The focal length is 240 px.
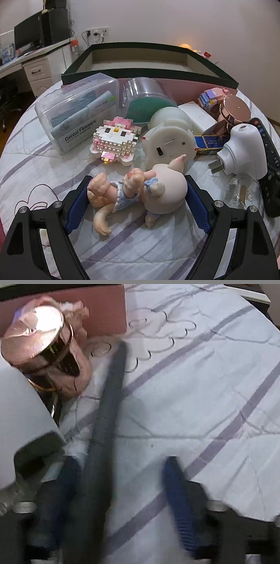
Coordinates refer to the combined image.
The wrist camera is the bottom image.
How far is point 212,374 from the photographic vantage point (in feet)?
0.541

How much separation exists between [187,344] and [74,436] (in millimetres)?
116

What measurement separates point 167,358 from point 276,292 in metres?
1.491

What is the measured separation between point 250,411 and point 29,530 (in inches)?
5.62

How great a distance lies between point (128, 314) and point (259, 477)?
0.585ft

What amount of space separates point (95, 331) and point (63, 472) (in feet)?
0.435

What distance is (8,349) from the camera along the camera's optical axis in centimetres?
11.8

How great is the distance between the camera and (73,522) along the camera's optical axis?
0.300 ft

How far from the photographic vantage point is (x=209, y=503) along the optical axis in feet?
0.276

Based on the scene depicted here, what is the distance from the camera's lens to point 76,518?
93 mm

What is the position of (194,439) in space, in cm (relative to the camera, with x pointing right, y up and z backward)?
(3.2, -1.0, -13.5)

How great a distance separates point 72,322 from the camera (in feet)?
0.492

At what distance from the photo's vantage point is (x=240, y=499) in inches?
4.47

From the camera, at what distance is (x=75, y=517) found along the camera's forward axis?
93 mm

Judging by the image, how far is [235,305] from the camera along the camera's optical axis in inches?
8.85

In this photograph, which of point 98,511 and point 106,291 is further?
point 106,291

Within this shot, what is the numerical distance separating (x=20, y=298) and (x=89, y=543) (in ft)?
0.578

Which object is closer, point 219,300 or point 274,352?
point 274,352

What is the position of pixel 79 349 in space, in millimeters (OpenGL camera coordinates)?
(-38, 47, -141)

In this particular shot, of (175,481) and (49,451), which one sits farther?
(49,451)

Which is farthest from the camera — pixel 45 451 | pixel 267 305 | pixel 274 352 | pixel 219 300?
pixel 267 305

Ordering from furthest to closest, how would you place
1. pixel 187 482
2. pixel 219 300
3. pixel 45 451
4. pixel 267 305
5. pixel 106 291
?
pixel 267 305 > pixel 219 300 > pixel 106 291 > pixel 45 451 > pixel 187 482

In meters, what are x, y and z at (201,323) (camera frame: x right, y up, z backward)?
(0.059, 0.091, -0.201)
